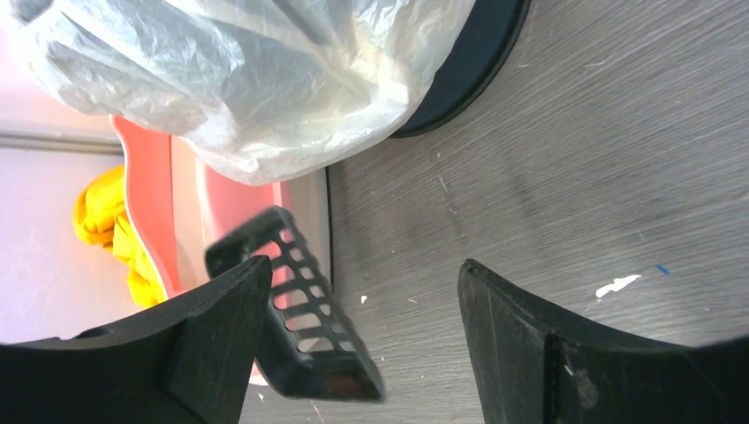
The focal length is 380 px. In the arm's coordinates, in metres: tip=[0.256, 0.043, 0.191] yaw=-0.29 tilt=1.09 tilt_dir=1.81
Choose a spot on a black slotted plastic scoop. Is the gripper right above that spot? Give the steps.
Black slotted plastic scoop: at (331, 374)
Spot straight below the gripper: (537, 241)
Error right in the picture ≈ -0.058 m
Error up in the picture ≈ -0.071 m
Picture right, in the arm's axes = (cos(yaw), sin(yaw)) = (cos(-0.29), sin(-0.29)) = (0.958, -0.286)
Picture up, in the arm's axes = (-sin(yaw), cos(yaw)) = (0.286, 0.958)
Move = error right × picture right + error up × picture up = -0.058 × (0.958, -0.286) + (-0.071) × (0.286, 0.958) = (-0.076, -0.051) m
Goal = tip + move = (0.256, 0.043) + (-0.076, -0.051) = (0.180, -0.008) m
Length of the move = √((-0.076)² + (-0.051)²) = 0.092 m
Lined up (within 0.02 m)? 0.092 ≥ 0.02, so no
